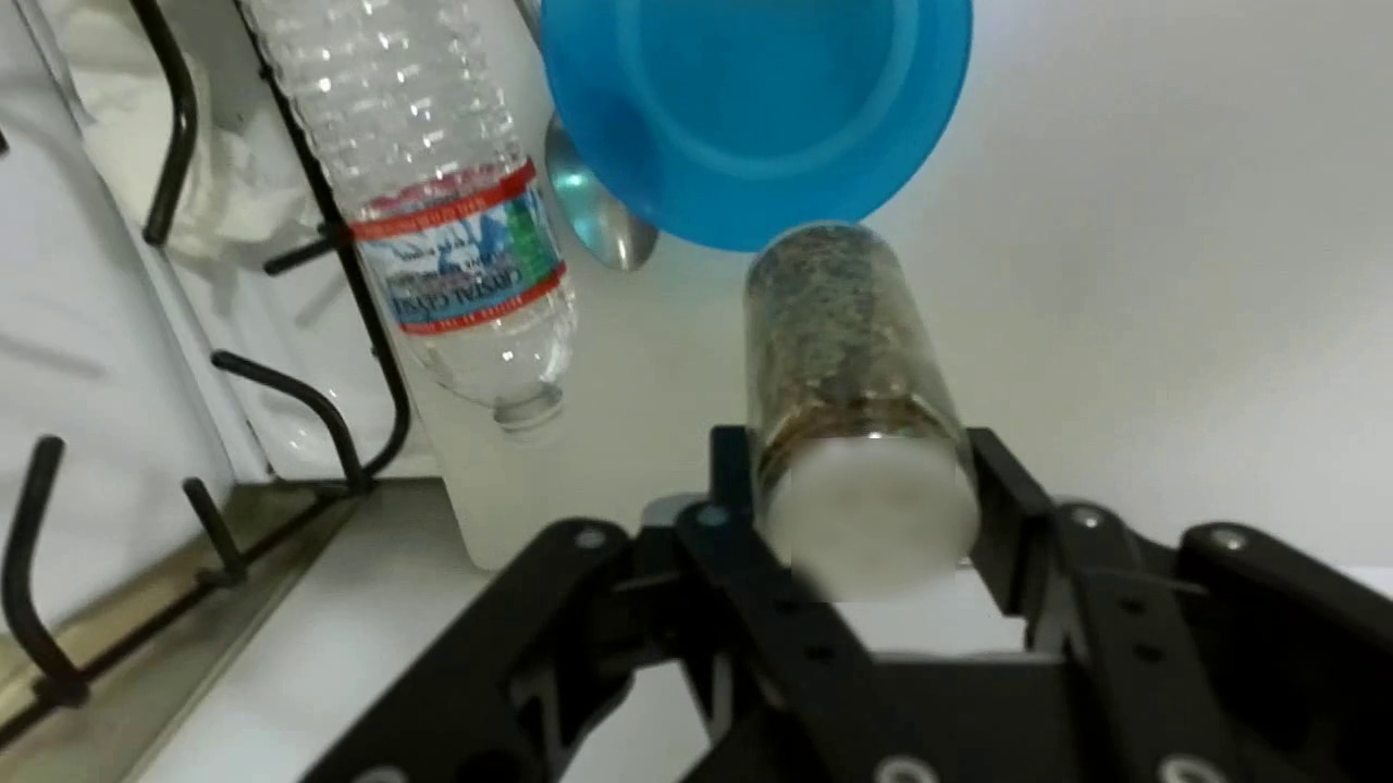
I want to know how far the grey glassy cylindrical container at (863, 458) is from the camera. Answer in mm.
131 millimeters
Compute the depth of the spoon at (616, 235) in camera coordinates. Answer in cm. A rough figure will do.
28 centimeters
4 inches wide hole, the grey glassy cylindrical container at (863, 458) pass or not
yes
